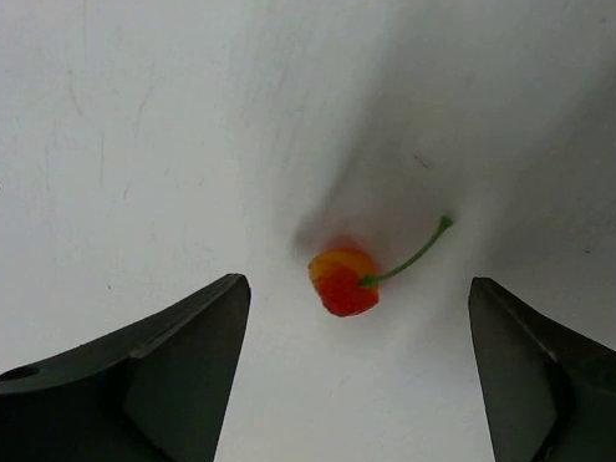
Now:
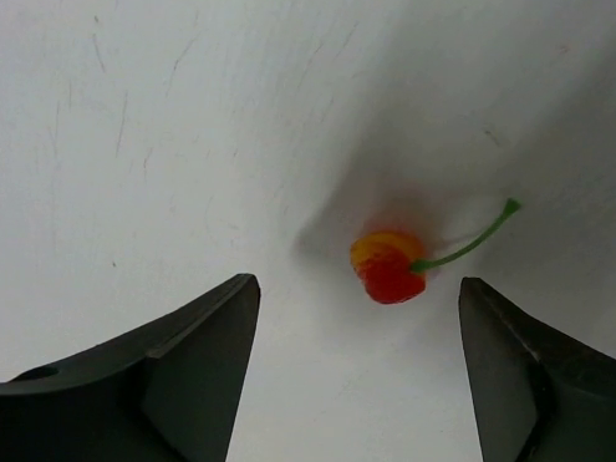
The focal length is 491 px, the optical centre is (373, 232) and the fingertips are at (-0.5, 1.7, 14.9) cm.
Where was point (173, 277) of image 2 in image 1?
[163, 296]
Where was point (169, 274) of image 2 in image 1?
[159, 294]
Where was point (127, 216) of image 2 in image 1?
[117, 242]
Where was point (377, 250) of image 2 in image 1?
[327, 268]
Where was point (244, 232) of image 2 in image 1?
[219, 254]
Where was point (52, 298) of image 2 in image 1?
[56, 319]
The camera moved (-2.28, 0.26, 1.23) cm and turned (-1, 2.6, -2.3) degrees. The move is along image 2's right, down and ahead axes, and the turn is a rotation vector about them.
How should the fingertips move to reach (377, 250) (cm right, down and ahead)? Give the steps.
Same point in image 1: (327, 268)
Lens distortion: small
Corrected for the turn = (327, 268) rotated by (1, -2.6, 2.3) degrees = (303, 257)
Shift in x = 303 - 377 = -74 px
Pixels from centre = 303 - 373 = -70 px
Depth = (focal length * move right - pixels from centre * move ahead) / shift = (491 * (-2.28) - (-70) * 1.23) / (-74) = (-1119.48 - (-86.1)) / (-74) = -1033.38 / (-74) = 14.0 cm
Right of the camera = (x - centre x) * depth / focal length = (377 - 373) * 14.0 / 491 = 0.1 cm
Down from the camera = (y - centre y) * depth / focal length = (250 - 232) * 14.0 / 491 = 0.5 cm
From the fingertips = (right, down, depth) - fingertips = (0.1, 0.5, 14.0) - (-0.5, 1.7, 14.9) = (0.6, -1.2, -0.9) cm
Between the fingers? maybe
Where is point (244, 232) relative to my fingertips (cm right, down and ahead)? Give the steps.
Same point in image 1: (219, 254)
Lens distortion: small
Corrected for the turn = (219, 254) rotated by (1, -2.6, 2.3) degrees = (194, 239)
Shift in x = 194 - 244 = -50 px
Pixels from centre = 194 - 373 = -179 px
Depth = (focal length * move right - pixels from centre * move ahead) / shift = (491 * (-2.28) - (-179) * 1.23) / (-50) = (-1119.48 - (-220.17)) / (-50) = -899.31 / (-50) = 18.0 cm
Right of the camera = (x - centre x) * depth / focal length = (244 - 373) * 18.0 / 491 = -4.7 cm
Down from the camera = (y - centre y) * depth / focal length = (232 - 232) * 18.0 / 491 = 0.0 cm
From the fingertips = (right, down, depth) - fingertips = (-4.7, 0.0, 18.0) - (-0.5, 1.7, 14.9) = (-4.2, -1.7, 3.1) cm
Between the fingers? no
